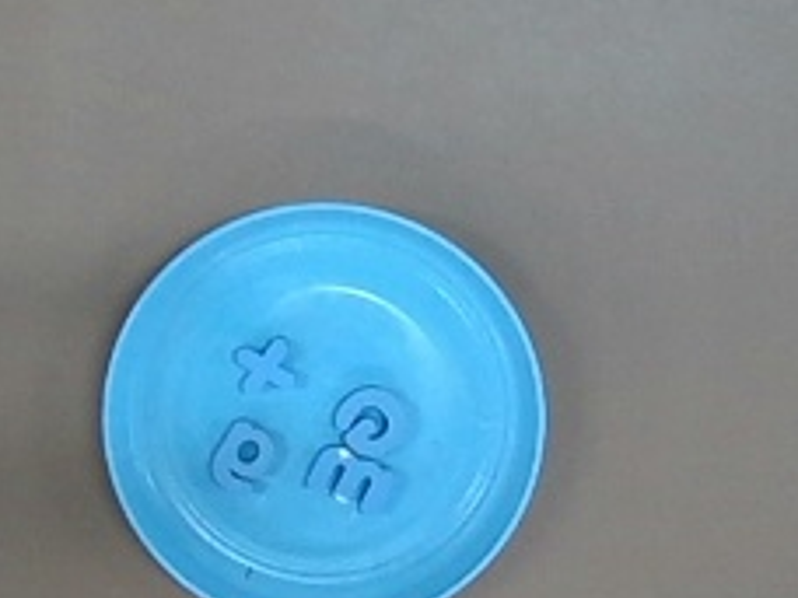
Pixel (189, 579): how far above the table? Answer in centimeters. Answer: About 2.2 cm.
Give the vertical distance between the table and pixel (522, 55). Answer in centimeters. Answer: About 0.0 cm.
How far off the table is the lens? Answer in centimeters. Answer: About 61.7 cm.
